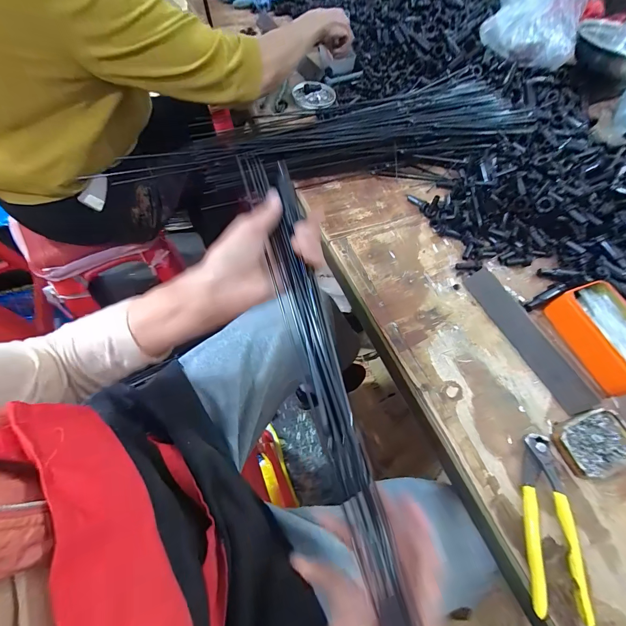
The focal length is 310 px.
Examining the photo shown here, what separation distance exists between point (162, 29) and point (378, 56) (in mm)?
503

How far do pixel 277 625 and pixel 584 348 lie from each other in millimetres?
518

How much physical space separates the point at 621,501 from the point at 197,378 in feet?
1.807

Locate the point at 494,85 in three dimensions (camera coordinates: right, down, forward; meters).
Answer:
(0.384, -0.481, 0.662)

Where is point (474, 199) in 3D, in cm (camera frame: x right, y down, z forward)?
(27.7, -19.4, 53.7)

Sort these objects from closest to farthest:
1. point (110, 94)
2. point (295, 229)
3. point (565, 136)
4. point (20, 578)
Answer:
point (20, 578) → point (295, 229) → point (110, 94) → point (565, 136)

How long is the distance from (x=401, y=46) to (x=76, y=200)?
80.8 cm

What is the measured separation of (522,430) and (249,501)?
1.168 feet

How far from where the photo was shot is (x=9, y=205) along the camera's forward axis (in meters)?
0.637

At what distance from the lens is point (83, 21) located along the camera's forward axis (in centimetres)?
42.1

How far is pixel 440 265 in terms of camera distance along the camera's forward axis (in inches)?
19.38

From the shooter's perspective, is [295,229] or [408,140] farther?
[408,140]

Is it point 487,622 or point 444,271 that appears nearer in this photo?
point 444,271

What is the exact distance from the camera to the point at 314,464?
1008 mm

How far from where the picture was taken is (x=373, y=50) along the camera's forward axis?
748 millimetres

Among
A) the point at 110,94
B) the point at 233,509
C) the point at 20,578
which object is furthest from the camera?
the point at 110,94

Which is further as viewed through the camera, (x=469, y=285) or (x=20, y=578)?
(x=469, y=285)

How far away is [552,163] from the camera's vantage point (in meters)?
0.520

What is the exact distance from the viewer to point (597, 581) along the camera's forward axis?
315mm

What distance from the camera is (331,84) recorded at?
0.688 m

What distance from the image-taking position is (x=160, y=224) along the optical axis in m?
0.778

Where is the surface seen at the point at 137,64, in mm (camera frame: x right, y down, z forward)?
(-270, -382, 480)

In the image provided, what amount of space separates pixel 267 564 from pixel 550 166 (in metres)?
0.726
